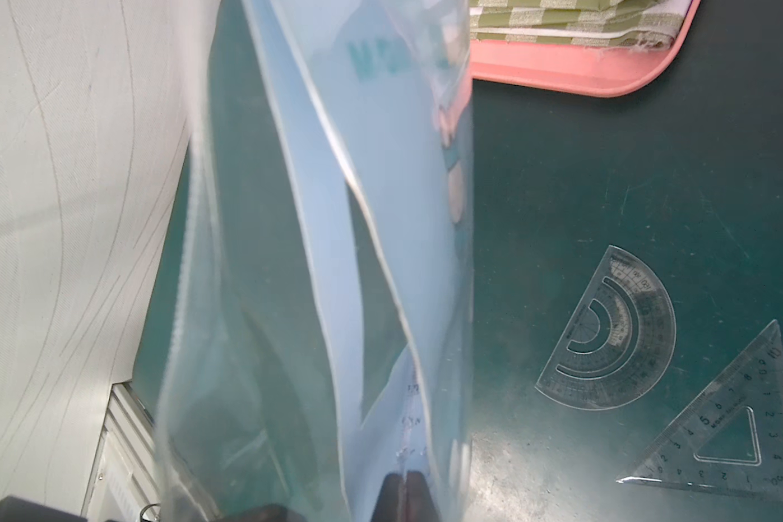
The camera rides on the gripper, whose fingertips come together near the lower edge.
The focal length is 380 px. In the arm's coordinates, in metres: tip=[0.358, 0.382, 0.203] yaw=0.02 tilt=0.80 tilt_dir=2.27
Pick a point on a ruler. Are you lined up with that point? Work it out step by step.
Ruler: pixel (611, 355)
Where the gripper would land if lowered vertically: (553, 397)
Error right in the picture ≈ 0.035 m
Error up in the picture ≈ 0.026 m
Picture right, in the arm's axes = (cos(yaw), sin(yaw)) = (cos(0.02), sin(0.02)) = (1.000, 0.020)
Picture up, in the arm's axes = (-sin(yaw), cos(yaw)) = (-0.020, 1.000)
Move = error right × picture right + error up × picture up = 0.035 × (1.000, 0.020) + 0.026 × (-0.020, 1.000) = (0.034, 0.027) m
Goal = tip + move = (0.358, 0.382) + (0.034, 0.027) = (0.392, 0.409) m
Length of the move = √(0.034² + 0.027²) = 0.043 m
Lined up (within 0.02 m)? 0.043 ≥ 0.02, so no
